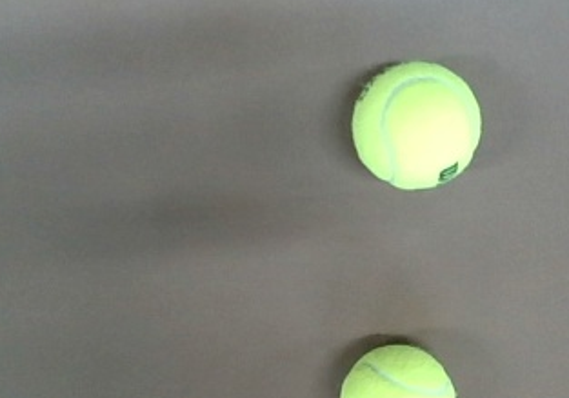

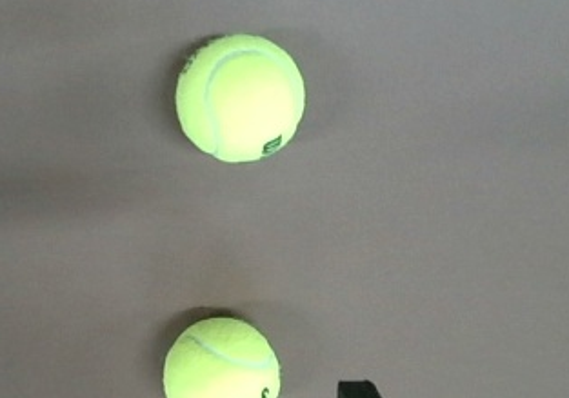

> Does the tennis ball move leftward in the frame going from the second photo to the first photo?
No
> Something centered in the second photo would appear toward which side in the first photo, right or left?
Right
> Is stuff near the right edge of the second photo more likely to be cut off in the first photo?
Yes
